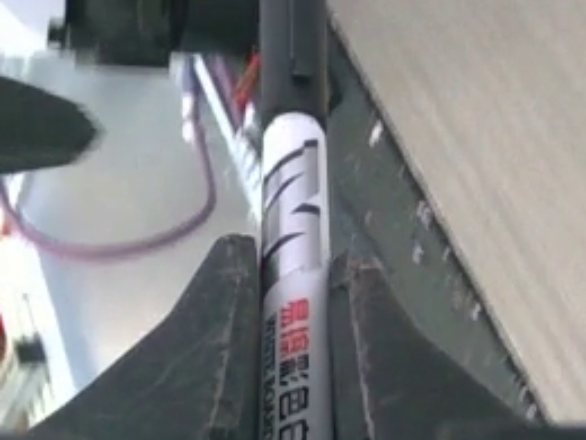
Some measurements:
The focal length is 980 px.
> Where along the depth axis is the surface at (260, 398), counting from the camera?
0.117 metres
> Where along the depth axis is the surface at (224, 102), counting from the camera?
0.652 metres
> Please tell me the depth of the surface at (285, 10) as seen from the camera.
0.167 metres
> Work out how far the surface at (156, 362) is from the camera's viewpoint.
0.097 metres
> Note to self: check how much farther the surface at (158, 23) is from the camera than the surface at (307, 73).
0.370 metres
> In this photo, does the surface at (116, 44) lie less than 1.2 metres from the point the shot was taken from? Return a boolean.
True
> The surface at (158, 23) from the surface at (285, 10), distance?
0.374 metres
